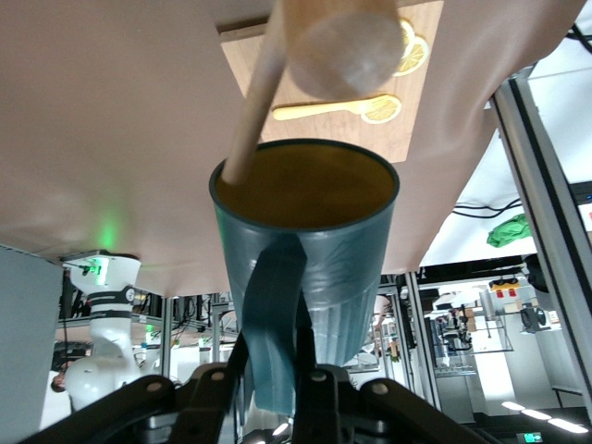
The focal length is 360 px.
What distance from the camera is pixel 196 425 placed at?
8.6 centimetres

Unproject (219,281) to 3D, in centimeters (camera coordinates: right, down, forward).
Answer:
(-33.7, 23.8, 152.9)

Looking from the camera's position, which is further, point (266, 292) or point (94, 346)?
point (94, 346)

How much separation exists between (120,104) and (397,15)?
0.51m

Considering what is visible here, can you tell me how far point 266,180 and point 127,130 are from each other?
462 millimetres

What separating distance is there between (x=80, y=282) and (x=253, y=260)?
1.13 meters

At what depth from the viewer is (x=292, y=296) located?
0.385 feet

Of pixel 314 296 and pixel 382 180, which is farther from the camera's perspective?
pixel 382 180

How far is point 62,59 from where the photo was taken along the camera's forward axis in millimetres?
409

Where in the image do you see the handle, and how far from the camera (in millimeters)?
(273, 324), 115 millimeters

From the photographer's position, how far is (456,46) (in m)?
0.43

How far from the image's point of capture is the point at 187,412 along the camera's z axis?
0.09 meters

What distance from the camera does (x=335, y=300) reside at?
0.14 meters

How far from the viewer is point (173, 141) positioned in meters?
0.57

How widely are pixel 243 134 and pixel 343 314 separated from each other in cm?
8.3

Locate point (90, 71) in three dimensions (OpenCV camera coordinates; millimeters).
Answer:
(-252, -186, 429)

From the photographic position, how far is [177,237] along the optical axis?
985 millimetres

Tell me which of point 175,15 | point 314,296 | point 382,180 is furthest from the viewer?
point 175,15
